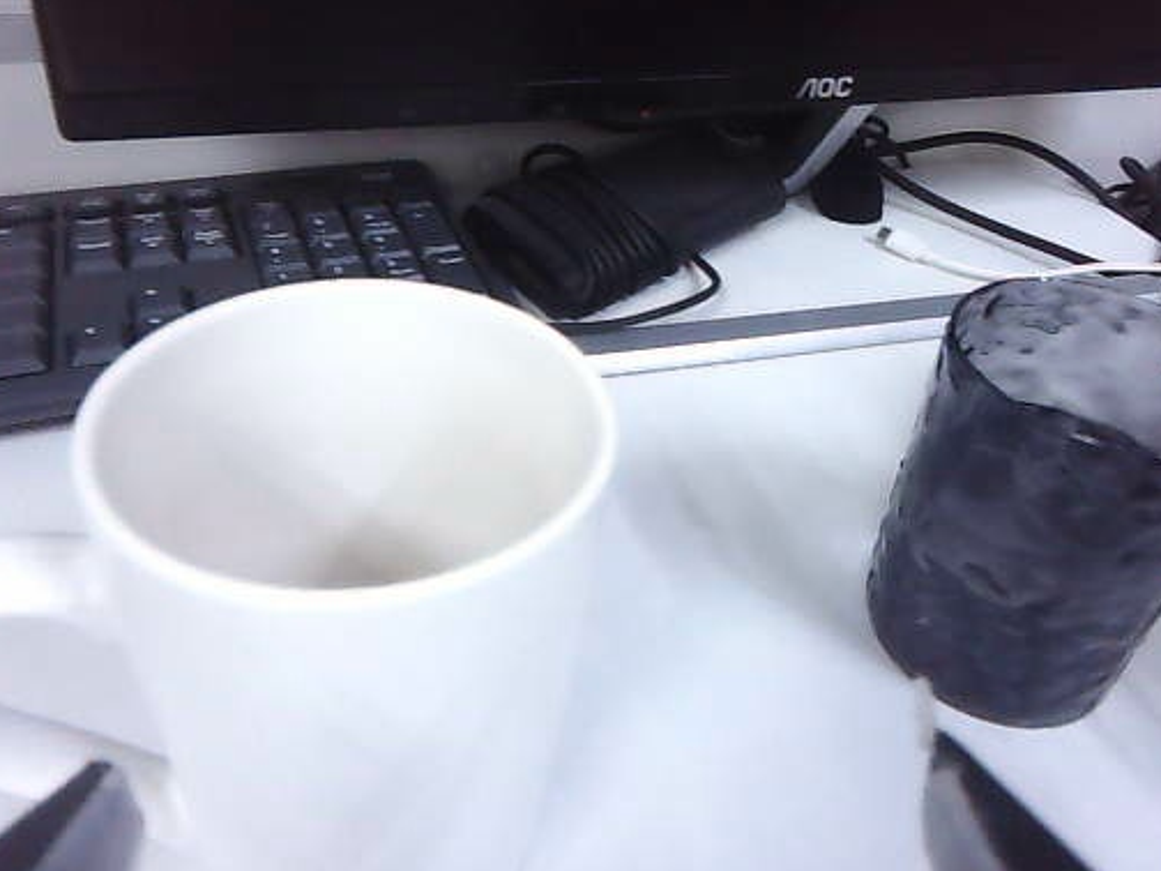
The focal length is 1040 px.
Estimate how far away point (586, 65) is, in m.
0.37
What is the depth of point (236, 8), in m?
0.33
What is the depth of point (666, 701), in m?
0.28
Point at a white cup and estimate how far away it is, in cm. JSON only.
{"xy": [337, 480], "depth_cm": 20.4}
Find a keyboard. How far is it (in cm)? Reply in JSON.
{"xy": [5, 300], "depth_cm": 35.0}
